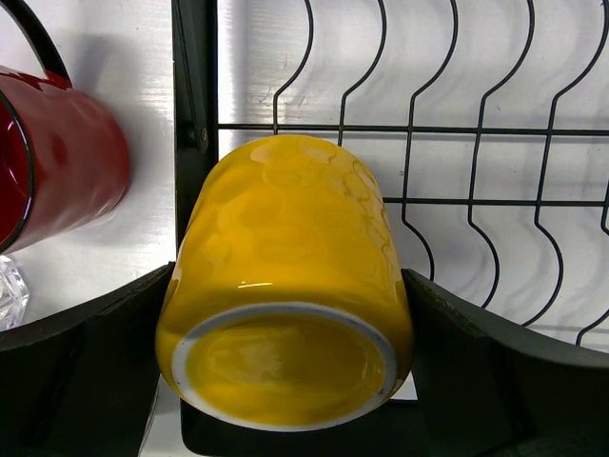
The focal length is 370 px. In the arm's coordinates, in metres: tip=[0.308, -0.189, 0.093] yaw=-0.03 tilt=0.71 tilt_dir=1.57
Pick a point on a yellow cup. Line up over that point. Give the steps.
Yellow cup: at (284, 332)
Where the gripper would land: (288, 275)
Gap right in the picture ~ 0.002 m
Gap up in the picture ~ 0.000 m
Picture right, in the arm's axes = (cos(yaw), sin(yaw)) = (cos(-0.03), sin(-0.03)) = (1.000, -0.030)
Picture up, in the arm's axes = (-sin(yaw), cos(yaw)) = (0.030, 1.000)
Move = gap right * picture right + gap up * picture up = 0.002 * (1.000, -0.030) + 0.000 * (0.030, 1.000) = (0.002, 0.000) m
Target = tip + move = (0.308, -0.189) + (0.002, 0.000) = (0.310, -0.189) m
Length of the move = sqrt(0.002**2 + 0.000**2) = 0.002 m
Lined up before the move (within 0.02 m)? 0.002 < 0.02, so yes
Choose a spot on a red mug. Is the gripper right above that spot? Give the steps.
Red mug: at (64, 152)
Where the gripper would land: (288, 275)
Gap right in the picture ~ -0.103 m
Gap up in the picture ~ 0.048 m
Picture right, in the arm's axes = (cos(yaw), sin(yaw)) = (cos(-0.03), sin(-0.03)) = (1.000, -0.030)
Picture up, in the arm's axes = (-sin(yaw), cos(yaw)) = (0.030, 1.000)
Move = gap right * picture right + gap up * picture up = -0.103 * (1.000, -0.030) + 0.048 * (0.030, 1.000) = (-0.102, 0.051) m
Target = tip + move = (0.308, -0.189) + (-0.102, 0.051) = (0.206, -0.138) m
Length of the move = sqrt((-0.102)**2 + 0.051**2) = 0.114 m
Lined up (within 0.02 m)? 0.114 >= 0.02, so no
